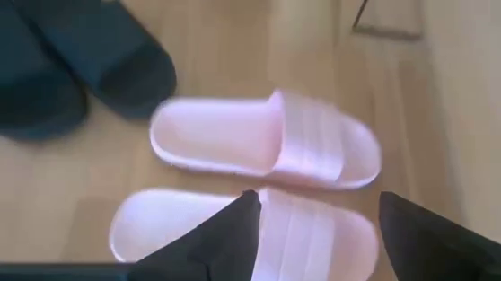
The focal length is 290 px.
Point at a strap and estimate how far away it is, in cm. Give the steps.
Pixel: (310, 158)
Endpoints: (304, 97), (309, 177)
Size in the image = √((309 − 304)² + (177 − 97)²) = 80 px
Real size ≈ 8.4 cm
Distance from the camera = focal length × real size ÷ size in the image = 290 × 8.4 ÷ 80 = 30.4 cm
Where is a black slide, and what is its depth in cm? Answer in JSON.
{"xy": [112, 53], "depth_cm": 30.3}
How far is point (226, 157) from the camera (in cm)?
30.2
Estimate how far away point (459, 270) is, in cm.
6.7
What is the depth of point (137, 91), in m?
0.31
